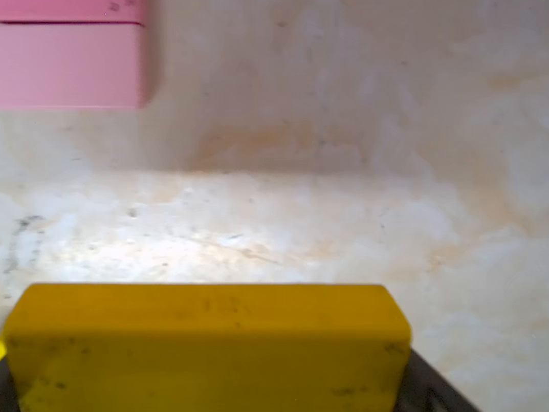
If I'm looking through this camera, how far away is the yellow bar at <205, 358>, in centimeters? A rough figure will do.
Estimated at 8 cm.
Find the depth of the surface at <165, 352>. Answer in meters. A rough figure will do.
That's 0.08 m.
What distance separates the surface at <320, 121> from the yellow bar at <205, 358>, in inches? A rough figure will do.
4 in or so.
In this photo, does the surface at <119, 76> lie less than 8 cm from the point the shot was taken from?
no
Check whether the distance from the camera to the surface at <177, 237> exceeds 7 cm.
yes
